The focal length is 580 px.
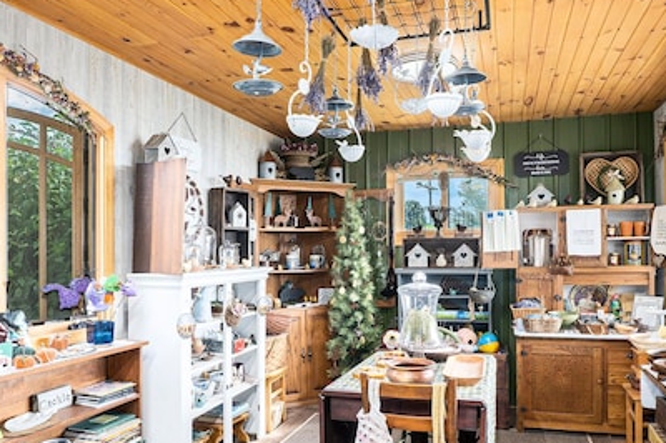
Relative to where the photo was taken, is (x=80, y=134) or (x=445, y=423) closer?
(x=445, y=423)

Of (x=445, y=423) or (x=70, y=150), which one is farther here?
(x=70, y=150)

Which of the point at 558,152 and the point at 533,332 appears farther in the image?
the point at 558,152

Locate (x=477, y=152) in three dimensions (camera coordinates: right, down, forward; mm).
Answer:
(845, -402, 3423)

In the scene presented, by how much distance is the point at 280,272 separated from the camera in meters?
5.70

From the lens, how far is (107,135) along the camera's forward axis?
3.78 m

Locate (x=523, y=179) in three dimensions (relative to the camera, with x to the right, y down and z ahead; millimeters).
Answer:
(1880, -414, 5736)

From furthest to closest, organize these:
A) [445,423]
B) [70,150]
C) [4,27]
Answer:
[70,150], [4,27], [445,423]

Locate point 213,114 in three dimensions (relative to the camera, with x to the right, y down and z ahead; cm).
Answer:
(-103, -92, 512)

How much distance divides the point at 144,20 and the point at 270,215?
274 centimetres

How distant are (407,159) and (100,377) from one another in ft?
12.0

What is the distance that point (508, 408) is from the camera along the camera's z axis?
5046mm

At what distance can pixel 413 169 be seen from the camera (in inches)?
238

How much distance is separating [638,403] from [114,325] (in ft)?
11.4

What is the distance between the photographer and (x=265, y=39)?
7.20 ft

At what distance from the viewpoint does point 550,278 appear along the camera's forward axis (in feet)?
17.5

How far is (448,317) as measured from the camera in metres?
5.29

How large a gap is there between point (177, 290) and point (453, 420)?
185 cm

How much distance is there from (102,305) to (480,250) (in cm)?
351

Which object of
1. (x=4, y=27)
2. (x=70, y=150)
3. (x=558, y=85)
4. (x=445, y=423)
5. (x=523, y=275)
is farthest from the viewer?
(x=523, y=275)

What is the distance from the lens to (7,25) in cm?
305

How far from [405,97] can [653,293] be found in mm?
2830

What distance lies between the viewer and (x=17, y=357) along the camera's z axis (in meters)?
2.69
